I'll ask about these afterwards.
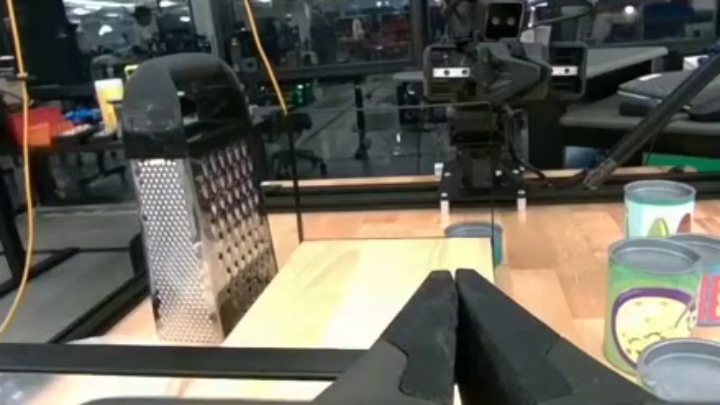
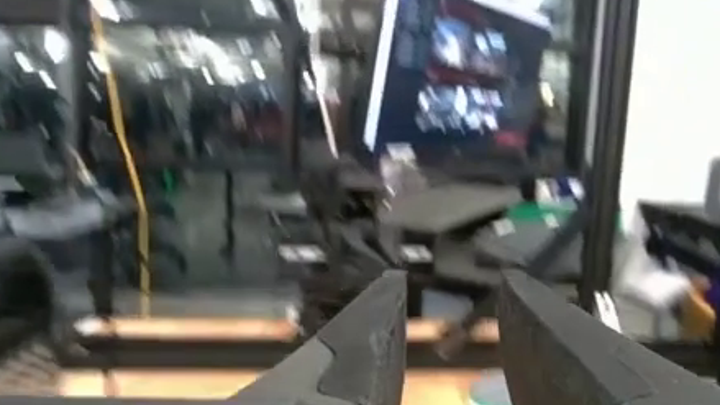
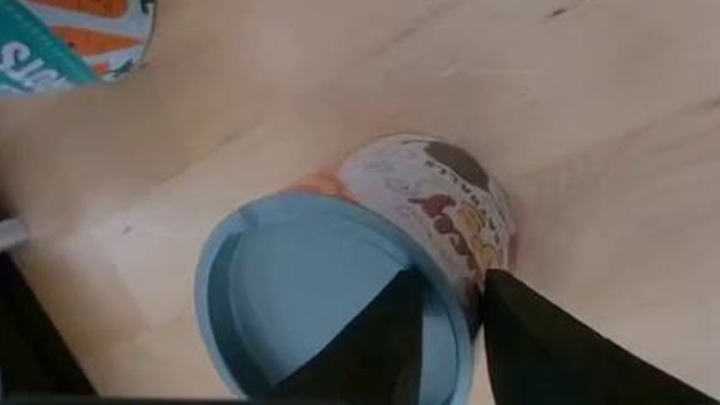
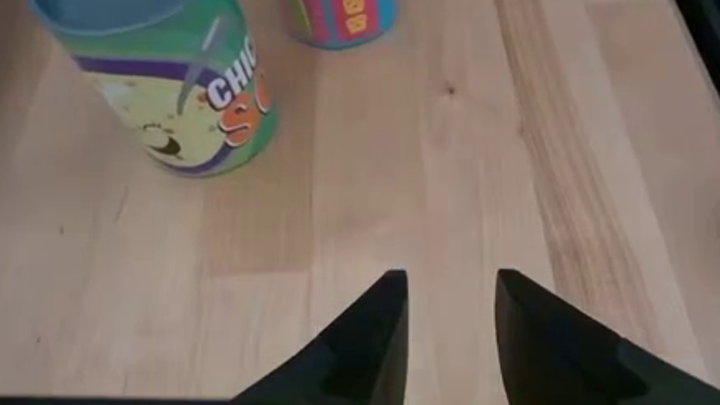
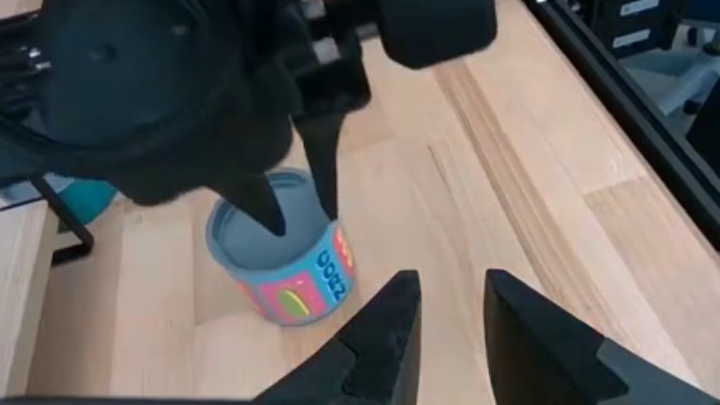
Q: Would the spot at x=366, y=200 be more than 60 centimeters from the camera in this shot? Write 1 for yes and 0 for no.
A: 0
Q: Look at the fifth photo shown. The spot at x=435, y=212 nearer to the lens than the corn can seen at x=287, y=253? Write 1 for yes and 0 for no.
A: 0
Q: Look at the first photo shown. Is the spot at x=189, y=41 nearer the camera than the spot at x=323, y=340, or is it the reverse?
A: spot at x=323, y=340
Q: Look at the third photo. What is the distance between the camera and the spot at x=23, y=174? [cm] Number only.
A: 22
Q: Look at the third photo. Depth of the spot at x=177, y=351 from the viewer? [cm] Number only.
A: 22
